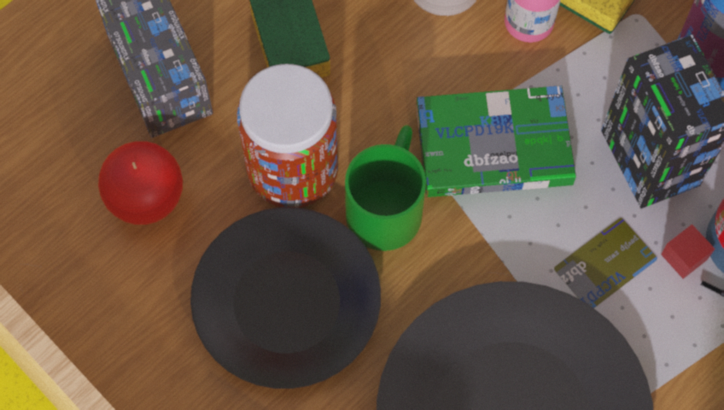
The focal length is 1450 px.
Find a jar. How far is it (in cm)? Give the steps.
Position in the image: (289, 136)
Endpoints: (240, 137), (336, 134)
Apparent size = sqrt((336 - 240)**2 + (137 - 134)**2) = 96 px
Real size ~ 8.5 cm
Distance from the camera = focal length * real size / apparent size = 1450 * 8.5 / 96 = 128.4 cm
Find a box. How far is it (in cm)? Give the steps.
Position in the image: (495, 141)
Endpoints: (421, 147), (569, 135)
Apparent size = sqrt((569 - 421)**2 + (147 - 135)**2) = 148 px
Real size ~ 14.4 cm
Distance from the camera = focal length * real size / apparent size = 1450 * 14.4 / 148 = 141.1 cm
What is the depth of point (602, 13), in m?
1.44
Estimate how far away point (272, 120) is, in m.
1.27
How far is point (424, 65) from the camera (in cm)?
145.4
